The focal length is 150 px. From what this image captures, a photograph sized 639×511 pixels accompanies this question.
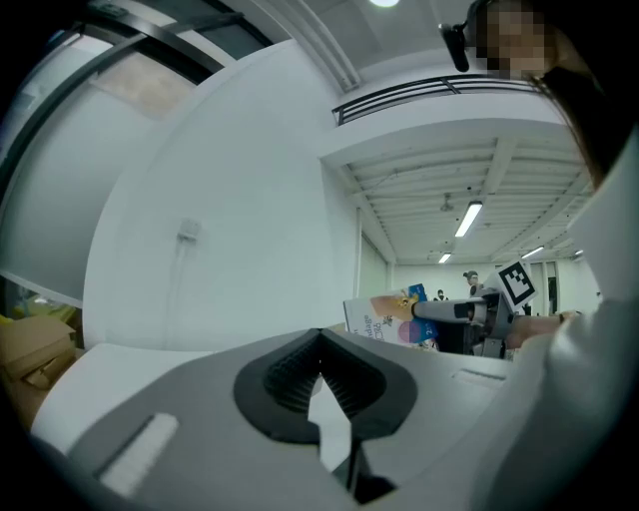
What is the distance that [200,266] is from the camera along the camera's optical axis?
0.567 metres

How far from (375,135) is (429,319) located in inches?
63.88

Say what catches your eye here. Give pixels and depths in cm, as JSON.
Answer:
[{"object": "bandage box", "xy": [383, 317], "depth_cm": 21.0}]

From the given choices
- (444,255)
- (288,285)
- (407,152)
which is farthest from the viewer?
(444,255)

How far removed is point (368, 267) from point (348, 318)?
362.5cm

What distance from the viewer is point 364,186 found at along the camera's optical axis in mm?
2221

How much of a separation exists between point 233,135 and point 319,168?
3.258ft

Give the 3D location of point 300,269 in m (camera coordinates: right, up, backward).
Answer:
(-0.151, -0.116, -1.143)

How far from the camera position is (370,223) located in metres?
2.968

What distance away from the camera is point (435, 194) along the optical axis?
2.055m

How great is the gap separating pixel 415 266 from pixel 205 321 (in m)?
6.677

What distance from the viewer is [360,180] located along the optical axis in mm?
2133

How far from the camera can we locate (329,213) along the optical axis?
1.616 meters

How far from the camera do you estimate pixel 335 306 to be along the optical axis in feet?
5.311

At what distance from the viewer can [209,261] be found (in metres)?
0.604

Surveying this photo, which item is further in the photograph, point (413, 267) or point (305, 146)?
point (413, 267)

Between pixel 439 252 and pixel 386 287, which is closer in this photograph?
pixel 439 252

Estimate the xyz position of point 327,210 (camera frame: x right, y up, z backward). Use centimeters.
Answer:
(8.9, 48.3, -158.4)
